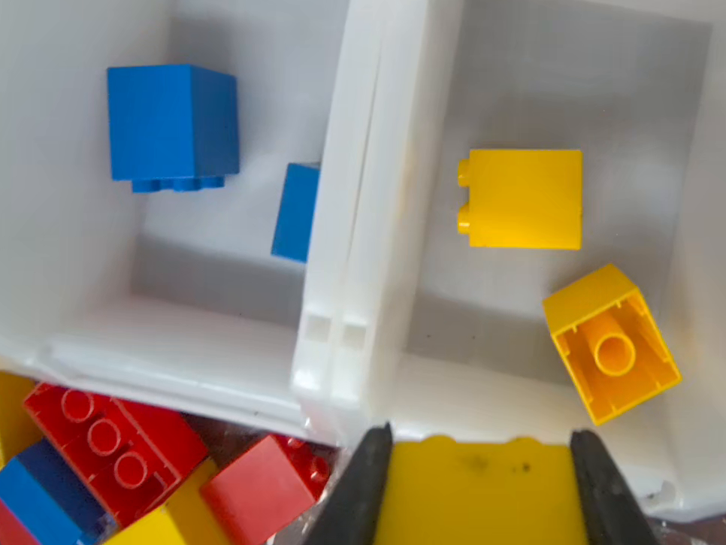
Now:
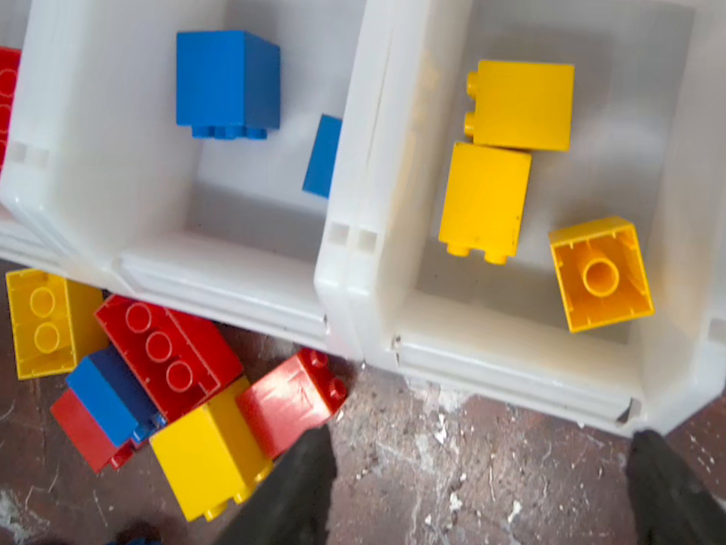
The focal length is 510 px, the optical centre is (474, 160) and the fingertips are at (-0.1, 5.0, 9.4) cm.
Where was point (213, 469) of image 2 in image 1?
out of view
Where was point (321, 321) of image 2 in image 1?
[298, 410]
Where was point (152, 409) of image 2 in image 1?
[99, 511]
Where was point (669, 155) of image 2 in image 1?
[686, 195]
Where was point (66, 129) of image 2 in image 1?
out of view
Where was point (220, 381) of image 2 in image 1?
[180, 473]
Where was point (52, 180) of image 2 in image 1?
out of view
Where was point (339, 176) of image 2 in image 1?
[316, 250]
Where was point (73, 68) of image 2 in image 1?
out of view
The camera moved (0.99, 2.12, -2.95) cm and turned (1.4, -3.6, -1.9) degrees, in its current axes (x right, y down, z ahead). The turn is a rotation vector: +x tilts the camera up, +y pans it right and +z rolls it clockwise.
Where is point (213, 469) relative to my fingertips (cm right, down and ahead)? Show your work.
Same point in image 1: out of view, so can't triangulate
Depth by eye ≈ 22.1 cm
Right of the camera ≈ -11.3 cm
Down from the camera ≈ 12.5 cm
From the fingertips = (right, down, depth) − fingertips = (-11.3, 12.5, 22.1) − (-0.1, 5.0, 9.4) = (-11.2, 7.5, 12.7) cm
Between the fingers? no
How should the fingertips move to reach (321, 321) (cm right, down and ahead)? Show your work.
Same point in image 1: (298, 410)
Lens distortion: small
Corrected for the turn = (298, 410) rotated by (-1.4, 3.6, 1.9) degrees = (323, 415)
Shift in y = 415 − 321 = 94 px
Pixels from centre = 415 − 160 = 255 px
Depth = (focal length × move down − pixels from centre × move ahead) ÷ shift = (510 × 2.12 − 255 × (-2.95)) ÷ 94 = (1081.2 − (-752.25)) ÷ 94 = 1833.45 ÷ 94 = 19.5 cm
Right of the camera ≈ -5.9 cm
Down from the camera ≈ 5.7 cm
From the fingertips = (right, down, depth) − fingertips = (-5.9, 5.7, 19.5) − (-0.1, 5.0, 9.4) = (-5.8, 0.7, 10.1) cm
Between the fingers? no
